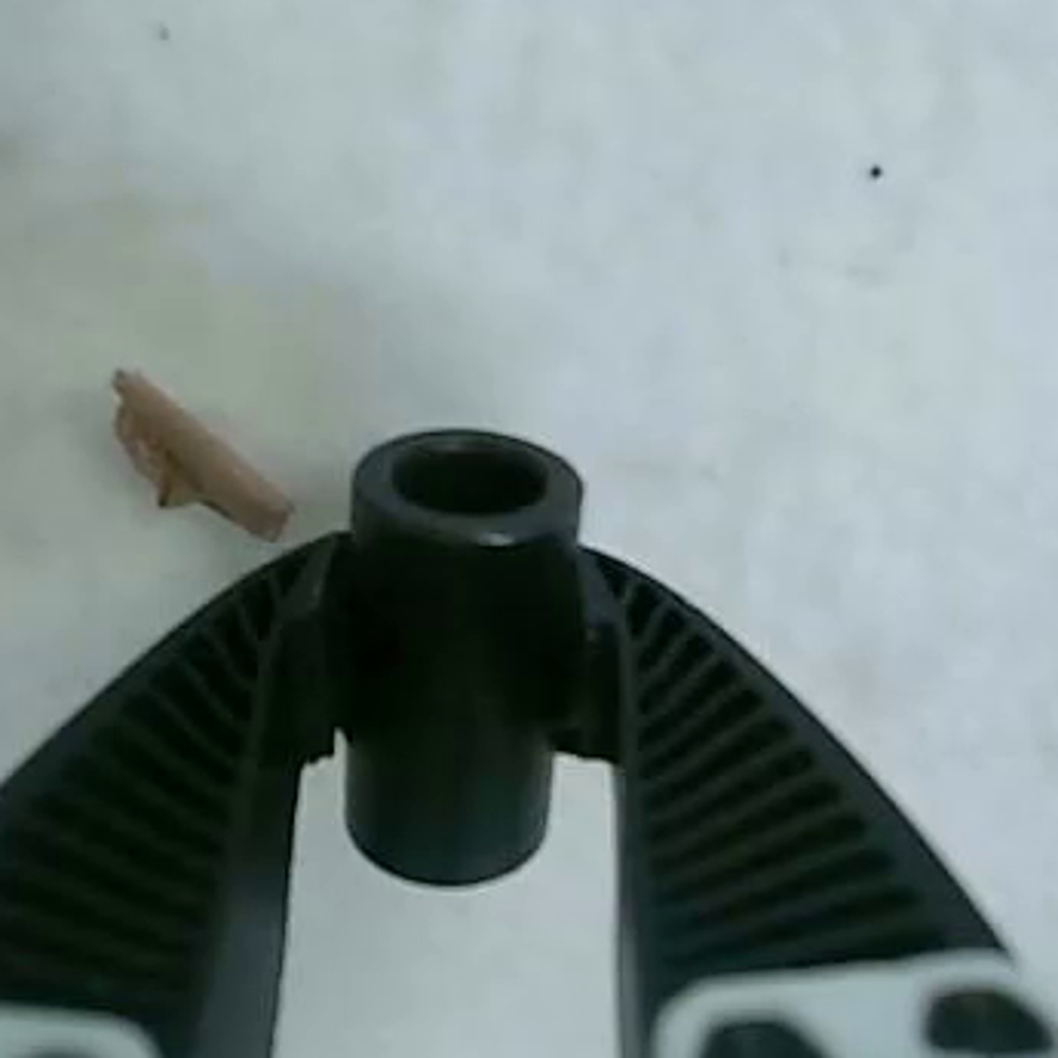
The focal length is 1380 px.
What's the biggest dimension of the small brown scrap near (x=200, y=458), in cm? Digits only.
2.1
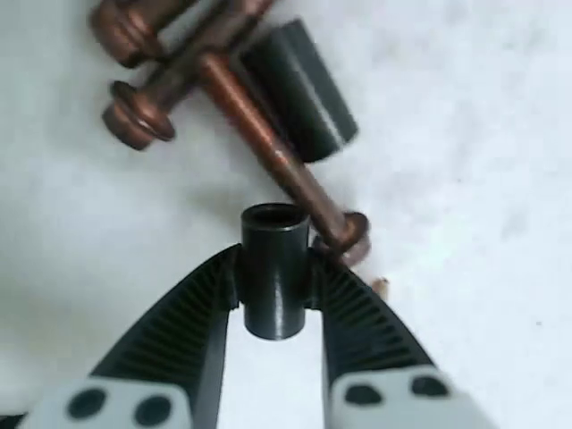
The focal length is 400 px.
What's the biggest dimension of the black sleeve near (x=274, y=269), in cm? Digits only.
4.1
